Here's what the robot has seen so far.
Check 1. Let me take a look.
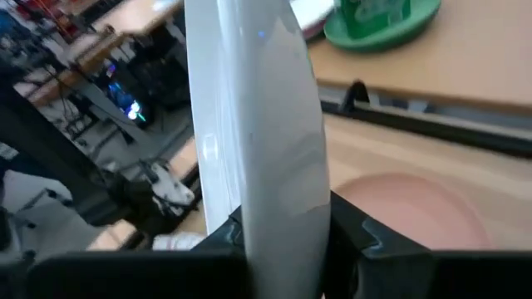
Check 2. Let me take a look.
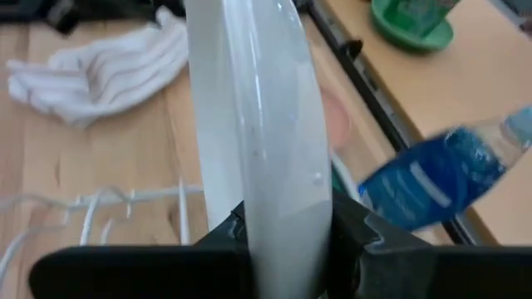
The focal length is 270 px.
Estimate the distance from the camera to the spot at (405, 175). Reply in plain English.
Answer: Around 13.3 inches.
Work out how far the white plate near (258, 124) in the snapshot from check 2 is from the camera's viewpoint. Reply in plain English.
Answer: Depth: 2.4 inches.
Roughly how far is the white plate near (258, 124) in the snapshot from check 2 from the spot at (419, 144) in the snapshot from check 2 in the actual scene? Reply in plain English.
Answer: That's roughly 13.0 inches.
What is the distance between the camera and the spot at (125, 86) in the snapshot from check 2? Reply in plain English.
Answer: It's 18.2 inches away.
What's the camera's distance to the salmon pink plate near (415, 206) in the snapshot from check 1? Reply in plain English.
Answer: 13.8 inches or so.
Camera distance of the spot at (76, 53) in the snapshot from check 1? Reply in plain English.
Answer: About 72.9 inches from the camera.
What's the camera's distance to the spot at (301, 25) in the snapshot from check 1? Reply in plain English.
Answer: It's roughly 27.8 inches from the lens.
